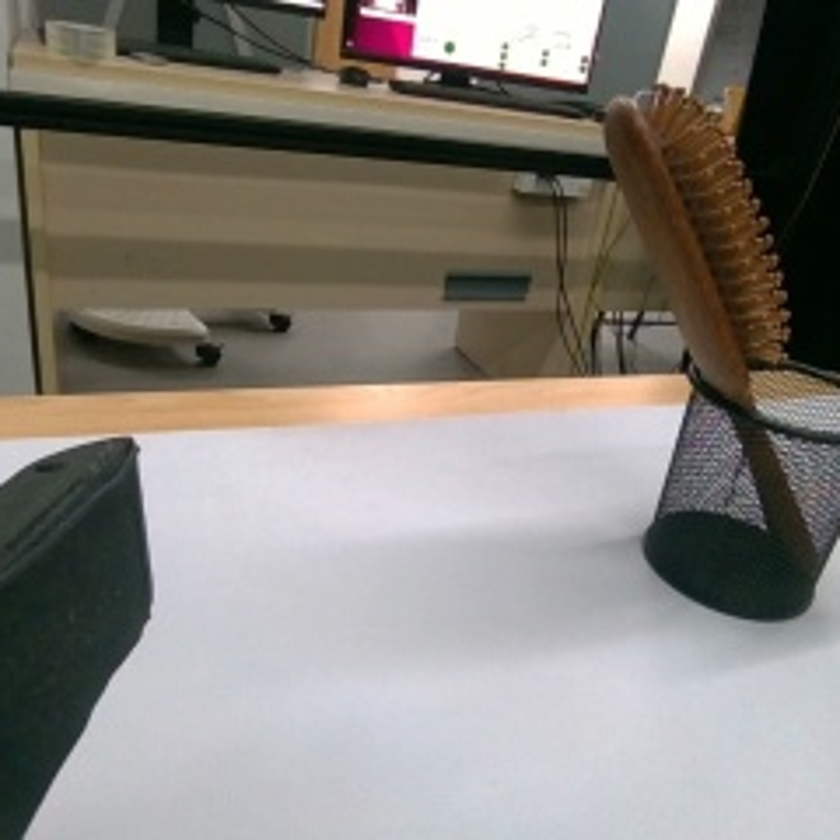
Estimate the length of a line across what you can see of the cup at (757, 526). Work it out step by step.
True span ≈ 12.5 cm
Opposite edges: (732, 615), (803, 366)
Span in pixels = √((803 − 732)² + (615 − 366)²) = 259 px
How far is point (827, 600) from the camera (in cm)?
36.8
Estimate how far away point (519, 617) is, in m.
0.324
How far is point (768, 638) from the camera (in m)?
0.335
